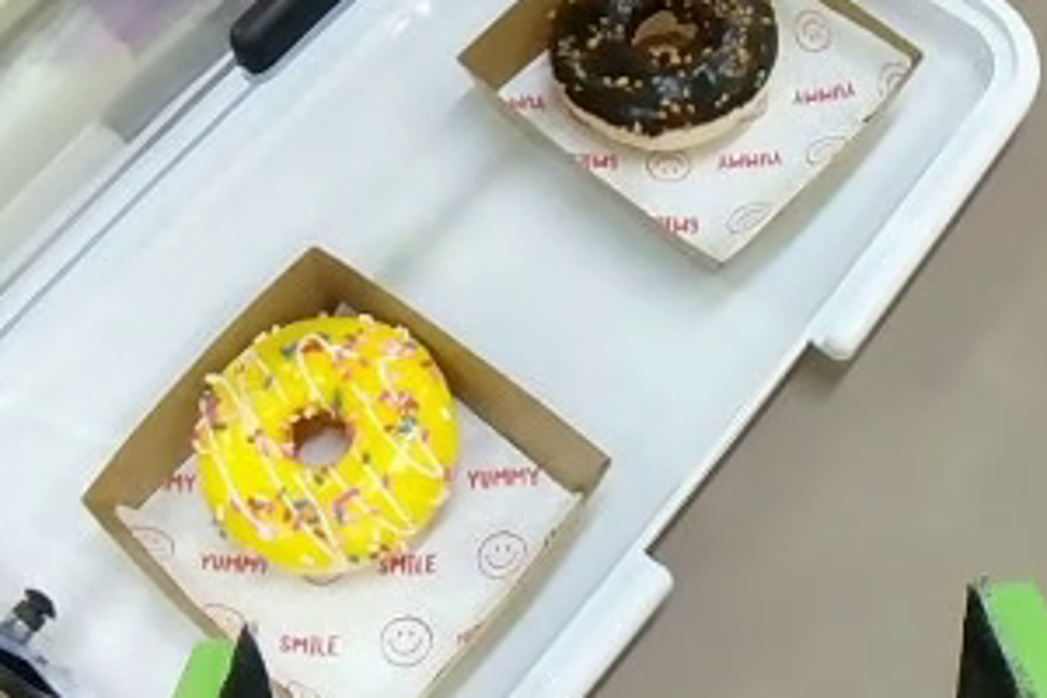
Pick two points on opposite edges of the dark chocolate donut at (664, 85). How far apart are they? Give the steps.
Actual span: about 9.1 cm
Edge pixels: (560, 79), (765, 0)
Span in pixels = sqrt((765 - 560)^2 + (79 - 0)^2) = 220 px
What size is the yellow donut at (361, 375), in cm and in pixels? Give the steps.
Actual span: about 9.1 cm
Edge pixels: (204, 480), (452, 406)
Span in pixels = sqrt((452 - 204)^2 + (480 - 406)^2) = 259 px
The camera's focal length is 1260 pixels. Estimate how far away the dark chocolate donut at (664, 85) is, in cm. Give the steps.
Distance from the camera = focal length * actual span / span in pixels = 1260 * 9.1 / 220 = 52.1 cm
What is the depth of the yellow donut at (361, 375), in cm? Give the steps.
Distance from the camera = focal length * actual span / span in pixels = 1260 * 9.1 / 259 = 44.3 cm
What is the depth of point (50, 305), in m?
0.496
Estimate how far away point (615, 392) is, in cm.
46.1
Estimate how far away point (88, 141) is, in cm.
31.7
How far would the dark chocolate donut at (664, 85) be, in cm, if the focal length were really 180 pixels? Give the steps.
Distance from the camera = focal length * actual span / span in pixels = 180 * 9.1 / 220 = 7.4 cm
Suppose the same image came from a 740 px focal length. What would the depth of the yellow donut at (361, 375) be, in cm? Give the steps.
Distance from the camera = focal length * actual span / span in pixels = 740 * 9.1 / 259 = 26.0 cm
